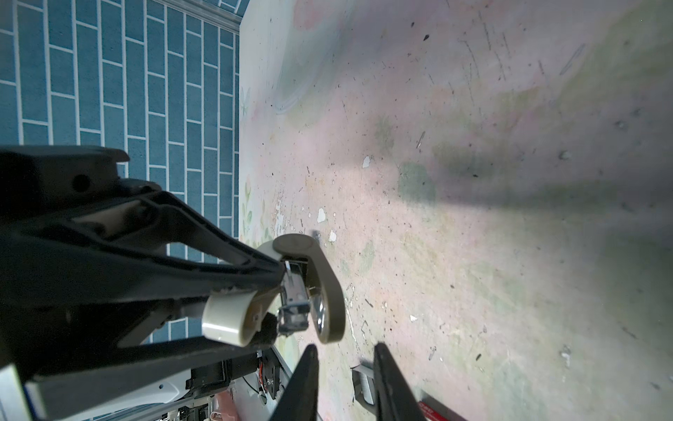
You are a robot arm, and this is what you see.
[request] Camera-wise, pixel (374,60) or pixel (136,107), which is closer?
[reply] pixel (374,60)
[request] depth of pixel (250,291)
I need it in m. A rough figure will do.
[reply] 0.09 m
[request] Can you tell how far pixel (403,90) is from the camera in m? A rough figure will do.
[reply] 0.19 m
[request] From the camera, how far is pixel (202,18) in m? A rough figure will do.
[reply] 0.65 m
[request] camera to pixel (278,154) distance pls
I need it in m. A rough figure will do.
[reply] 0.42 m
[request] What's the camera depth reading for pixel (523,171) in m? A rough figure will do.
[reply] 0.13 m
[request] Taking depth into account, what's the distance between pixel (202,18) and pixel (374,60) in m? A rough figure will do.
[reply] 0.71 m
